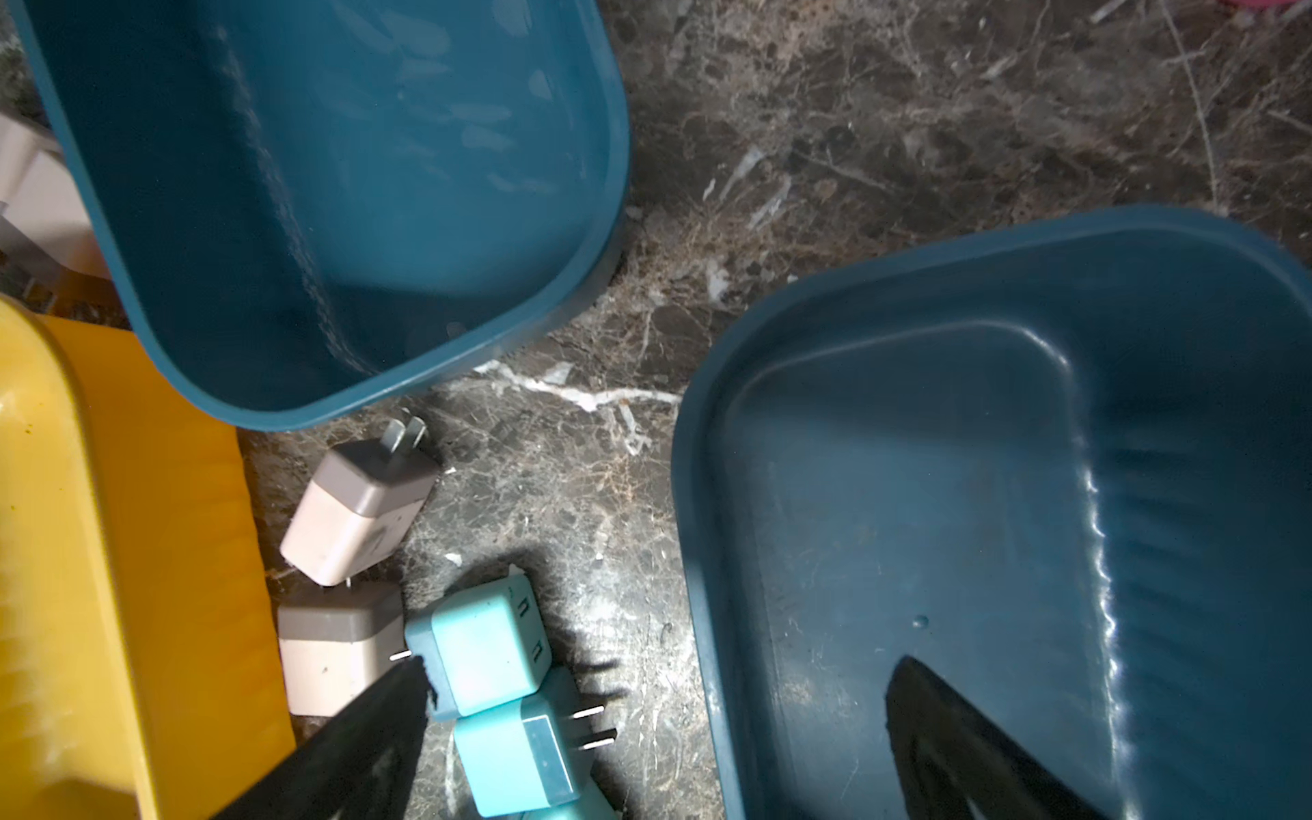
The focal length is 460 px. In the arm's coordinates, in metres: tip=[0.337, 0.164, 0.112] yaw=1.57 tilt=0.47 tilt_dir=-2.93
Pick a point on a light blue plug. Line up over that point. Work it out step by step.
Light blue plug: pixel (475, 636)
Spot straight below the gripper: (677, 544)
Offset right in the image ≈ -0.076 m
Offset up in the image ≈ -0.029 m
Image right, in the arm's axes = (cos(yaw), sin(yaw)) = (cos(1.57), sin(1.57)) = (0.001, 1.000)
Image up, in the arm's axes = (-sin(yaw), cos(yaw)) = (-1.000, 0.001)
Move = offset right * image right + offset up * image up = -0.076 * (0.001, 1.000) + (-0.029) * (-1.000, 0.001) = (0.029, -0.076) m
New position = tip + move = (0.337, 0.164) + (0.029, -0.076) = (0.366, 0.088) m
Length of the move = sqrt(0.029^2 + (-0.076)^2) = 0.081 m
Lined up before moving (within 0.02 m)? 0.081 >= 0.02, so no
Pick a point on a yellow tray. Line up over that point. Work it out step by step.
Yellow tray: pixel (143, 702)
Spot straight below the gripper: (677, 544)
Offset right in the image ≈ -0.178 m
Offset up in the image ≈ -0.040 m
Image right, in the arm's axes = (cos(yaw), sin(yaw)) = (cos(1.57), sin(1.57)) = (0.001, 1.000)
Image up, in the arm's axes = (-sin(yaw), cos(yaw)) = (-1.000, 0.001)
Move = offset right * image right + offset up * image up = -0.178 * (0.001, 1.000) + (-0.040) * (-1.000, 0.001) = (0.040, -0.178) m
New position = tip + move = (0.337, 0.164) + (0.040, -0.178) = (0.377, -0.014) m
Length of the move = sqrt(0.040^2 + (-0.178)^2) = 0.182 m
Lined up before moving (within 0.02 m)? 0.182 >= 0.02, so no
